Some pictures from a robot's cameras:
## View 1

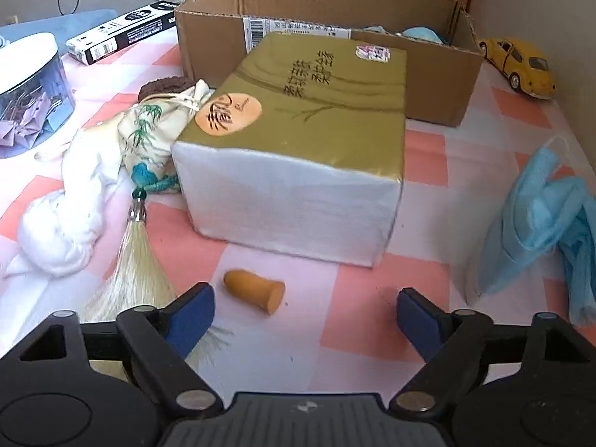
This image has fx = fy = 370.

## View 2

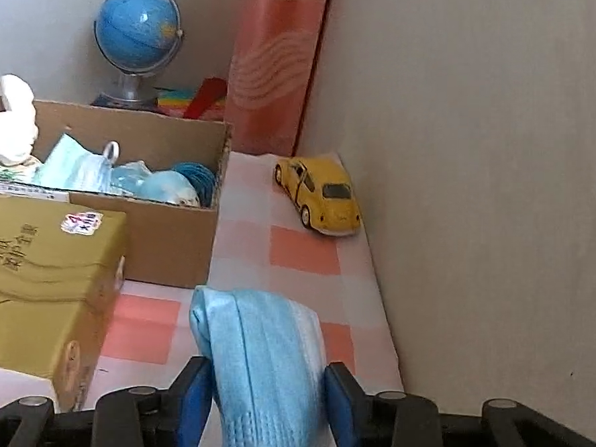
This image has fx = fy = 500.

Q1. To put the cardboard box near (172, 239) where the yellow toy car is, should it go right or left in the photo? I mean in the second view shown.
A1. Right

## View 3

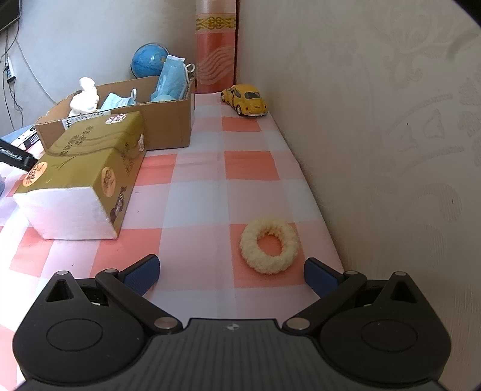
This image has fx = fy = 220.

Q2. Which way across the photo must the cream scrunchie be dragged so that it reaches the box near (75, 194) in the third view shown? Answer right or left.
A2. Left

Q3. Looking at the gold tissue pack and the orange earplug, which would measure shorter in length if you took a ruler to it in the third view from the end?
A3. The orange earplug

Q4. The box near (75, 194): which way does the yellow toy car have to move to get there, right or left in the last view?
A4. Left

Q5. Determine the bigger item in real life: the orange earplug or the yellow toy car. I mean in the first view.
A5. The yellow toy car

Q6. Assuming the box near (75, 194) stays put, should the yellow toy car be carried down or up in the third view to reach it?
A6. Down

